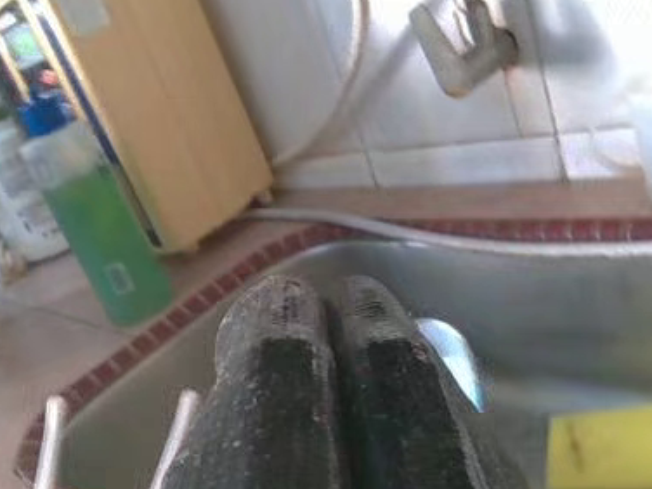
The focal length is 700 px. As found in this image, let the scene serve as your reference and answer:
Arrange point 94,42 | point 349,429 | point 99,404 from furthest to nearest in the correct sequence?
point 94,42
point 99,404
point 349,429

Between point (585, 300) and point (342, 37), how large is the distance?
0.302 m

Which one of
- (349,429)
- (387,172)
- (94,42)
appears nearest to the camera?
(349,429)

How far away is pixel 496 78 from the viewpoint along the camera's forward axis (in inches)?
21.36

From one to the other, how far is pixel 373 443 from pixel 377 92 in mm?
580

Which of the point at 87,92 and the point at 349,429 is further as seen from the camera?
the point at 87,92

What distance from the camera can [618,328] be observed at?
0.472 m

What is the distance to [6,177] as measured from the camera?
2.706ft

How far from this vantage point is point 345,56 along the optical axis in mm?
626

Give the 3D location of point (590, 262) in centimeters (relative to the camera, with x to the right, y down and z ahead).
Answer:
(16.7, 1.2, 45.8)

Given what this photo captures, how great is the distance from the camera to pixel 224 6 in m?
0.692

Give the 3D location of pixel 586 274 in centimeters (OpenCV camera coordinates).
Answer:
(16.7, 2.0, 46.4)

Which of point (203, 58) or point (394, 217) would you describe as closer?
point (394, 217)

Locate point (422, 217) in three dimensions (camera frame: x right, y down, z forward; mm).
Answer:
(77, -22, 576)

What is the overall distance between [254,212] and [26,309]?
0.885 ft

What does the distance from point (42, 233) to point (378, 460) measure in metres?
0.868

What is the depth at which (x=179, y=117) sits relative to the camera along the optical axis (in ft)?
2.130

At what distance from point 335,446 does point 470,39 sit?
0.473 metres

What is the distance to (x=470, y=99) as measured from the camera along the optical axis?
56.6 cm

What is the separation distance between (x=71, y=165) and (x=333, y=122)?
0.252 meters

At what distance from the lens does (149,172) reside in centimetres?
62.2

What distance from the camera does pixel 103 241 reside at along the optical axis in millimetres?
562

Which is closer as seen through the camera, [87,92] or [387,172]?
[87,92]
